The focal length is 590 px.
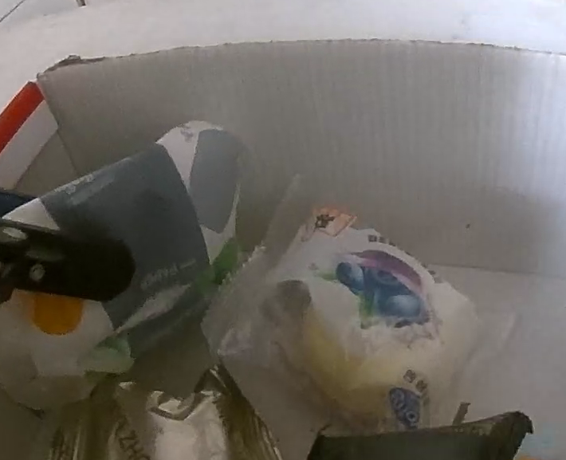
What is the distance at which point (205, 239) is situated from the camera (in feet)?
0.689

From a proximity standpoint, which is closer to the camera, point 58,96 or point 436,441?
point 436,441

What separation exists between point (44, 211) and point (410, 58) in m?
0.127

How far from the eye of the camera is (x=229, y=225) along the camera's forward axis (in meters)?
0.227

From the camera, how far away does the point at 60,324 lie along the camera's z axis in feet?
0.577

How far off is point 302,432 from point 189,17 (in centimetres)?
40.8

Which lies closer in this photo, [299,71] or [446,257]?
[299,71]

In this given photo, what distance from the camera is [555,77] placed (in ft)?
0.586

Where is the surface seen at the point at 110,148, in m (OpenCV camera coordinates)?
(-0.078, -0.038, 0.258)

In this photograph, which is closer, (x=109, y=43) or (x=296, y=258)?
(x=296, y=258)

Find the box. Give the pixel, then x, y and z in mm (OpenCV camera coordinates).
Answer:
[414, 144], at (48, -33, 217)

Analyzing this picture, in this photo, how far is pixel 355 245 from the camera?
20.8cm

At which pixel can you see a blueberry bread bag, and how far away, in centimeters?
(374, 304), 19.1 centimeters

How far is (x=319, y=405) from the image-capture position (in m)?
0.204

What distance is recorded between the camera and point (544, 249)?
23.3 cm

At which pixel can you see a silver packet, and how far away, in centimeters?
[166,455], 17.0 centimeters

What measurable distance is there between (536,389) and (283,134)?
14.0 centimetres

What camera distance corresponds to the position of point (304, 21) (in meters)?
0.454

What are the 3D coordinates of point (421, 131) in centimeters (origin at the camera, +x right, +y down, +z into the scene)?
(4.9, -3.7, 21.3)

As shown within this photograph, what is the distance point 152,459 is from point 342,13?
1.252 ft
